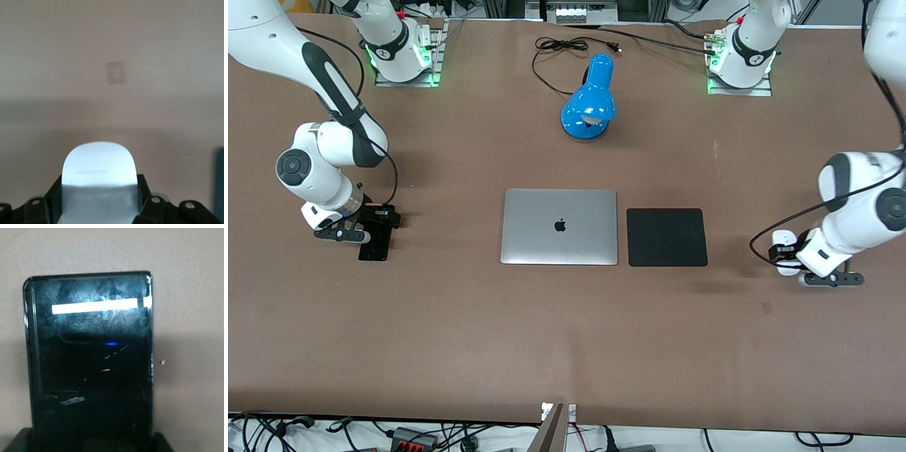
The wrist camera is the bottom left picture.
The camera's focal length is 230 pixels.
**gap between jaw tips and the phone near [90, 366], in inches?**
Approximately 2.6 inches.

